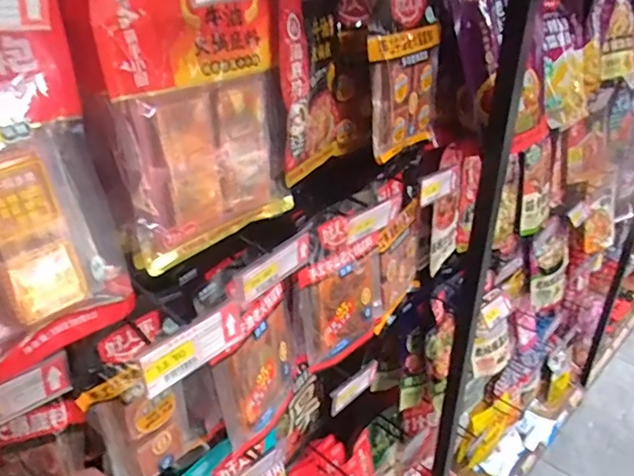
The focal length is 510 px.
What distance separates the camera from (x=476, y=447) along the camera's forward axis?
5.054 ft

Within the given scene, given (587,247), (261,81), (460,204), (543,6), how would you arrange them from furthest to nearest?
(587,247), (460,204), (543,6), (261,81)

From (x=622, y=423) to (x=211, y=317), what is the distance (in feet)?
6.607

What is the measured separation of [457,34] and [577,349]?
5.472 ft

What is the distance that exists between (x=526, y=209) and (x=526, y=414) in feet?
3.397

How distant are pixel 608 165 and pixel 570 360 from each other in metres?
0.876

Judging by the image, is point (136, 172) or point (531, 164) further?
point (531, 164)

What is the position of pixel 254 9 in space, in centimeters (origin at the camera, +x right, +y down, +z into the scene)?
(-6.2, -22.7, 50.6)

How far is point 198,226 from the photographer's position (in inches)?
20.51

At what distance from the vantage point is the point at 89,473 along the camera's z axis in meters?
0.517

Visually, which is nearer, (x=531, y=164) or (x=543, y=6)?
(x=543, y=6)

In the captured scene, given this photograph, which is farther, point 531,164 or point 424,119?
point 531,164

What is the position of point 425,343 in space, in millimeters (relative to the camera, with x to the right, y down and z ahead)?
(217, 211, 1018)

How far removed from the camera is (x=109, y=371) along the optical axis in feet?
1.656

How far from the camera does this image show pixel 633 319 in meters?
2.286

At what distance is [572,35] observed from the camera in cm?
89.5

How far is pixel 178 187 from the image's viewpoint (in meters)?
0.489

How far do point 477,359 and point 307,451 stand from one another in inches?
16.97

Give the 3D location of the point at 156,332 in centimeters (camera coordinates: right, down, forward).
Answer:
(-17.0, 9.9, 53.8)

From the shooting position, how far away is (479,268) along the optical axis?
0.896 meters

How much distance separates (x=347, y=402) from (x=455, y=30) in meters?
0.570

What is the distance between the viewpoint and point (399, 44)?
2.187ft

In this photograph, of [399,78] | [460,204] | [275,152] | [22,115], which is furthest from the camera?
[460,204]
